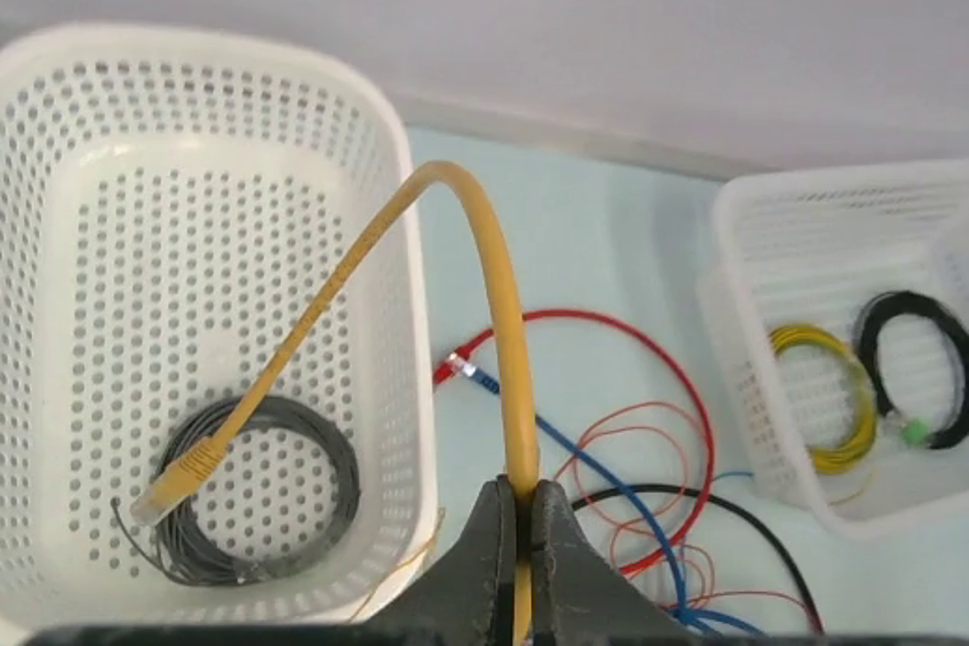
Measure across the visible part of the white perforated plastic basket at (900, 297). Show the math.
Physical size ≈ 26.4 cm
Endpoints: (860, 168), (966, 505)
Size in pixels = √((966 − 860)² + (505 − 168)²) = 353 px
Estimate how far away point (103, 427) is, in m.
0.440
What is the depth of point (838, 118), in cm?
62.1
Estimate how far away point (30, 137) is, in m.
0.430
